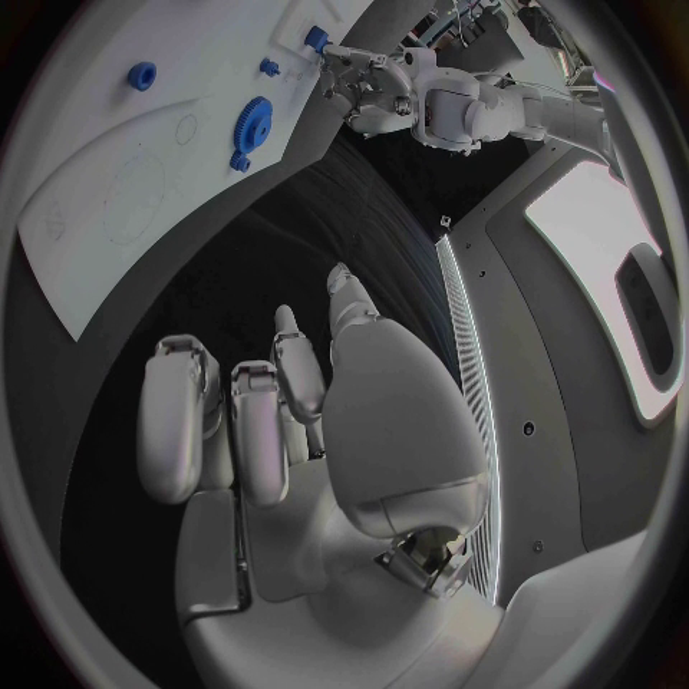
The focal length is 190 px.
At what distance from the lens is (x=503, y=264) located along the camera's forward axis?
5.485ft

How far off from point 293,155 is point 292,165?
3.6cm

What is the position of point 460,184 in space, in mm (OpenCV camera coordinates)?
(1962, -2069, 2363)

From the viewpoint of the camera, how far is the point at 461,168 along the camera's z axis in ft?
7.198

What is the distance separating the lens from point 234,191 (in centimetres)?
24.1

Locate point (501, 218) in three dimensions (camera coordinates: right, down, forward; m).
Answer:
(2.250, -1.388, 1.897)

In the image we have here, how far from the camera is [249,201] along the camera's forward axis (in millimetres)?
310

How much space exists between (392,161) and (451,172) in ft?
3.154

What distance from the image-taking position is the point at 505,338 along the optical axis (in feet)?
4.489

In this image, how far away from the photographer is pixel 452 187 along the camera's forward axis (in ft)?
7.956

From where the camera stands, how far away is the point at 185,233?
7.18 inches

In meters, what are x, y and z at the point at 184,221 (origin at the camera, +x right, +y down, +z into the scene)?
(-0.181, -0.116, 0.168)

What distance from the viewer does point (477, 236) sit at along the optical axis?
220.5 cm

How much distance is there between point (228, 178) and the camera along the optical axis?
0.193 meters

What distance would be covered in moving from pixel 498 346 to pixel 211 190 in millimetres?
2026
